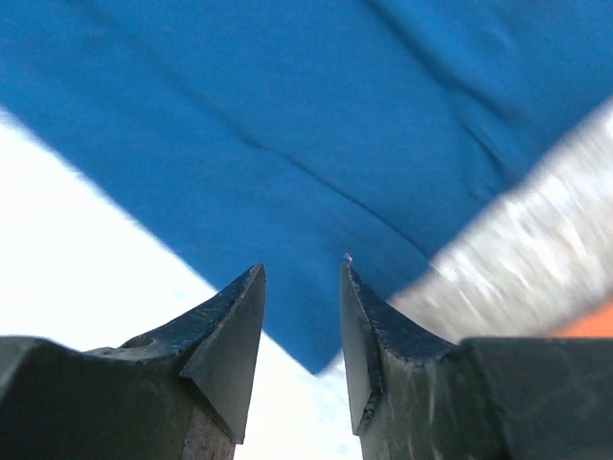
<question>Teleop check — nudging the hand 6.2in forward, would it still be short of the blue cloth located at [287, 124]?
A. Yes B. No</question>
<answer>B</answer>
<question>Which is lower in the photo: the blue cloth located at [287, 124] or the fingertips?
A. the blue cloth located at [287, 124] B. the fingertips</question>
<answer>B</answer>
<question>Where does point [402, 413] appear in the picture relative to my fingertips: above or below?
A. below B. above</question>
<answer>A</answer>
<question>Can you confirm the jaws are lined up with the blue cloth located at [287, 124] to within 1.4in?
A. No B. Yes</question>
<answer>B</answer>
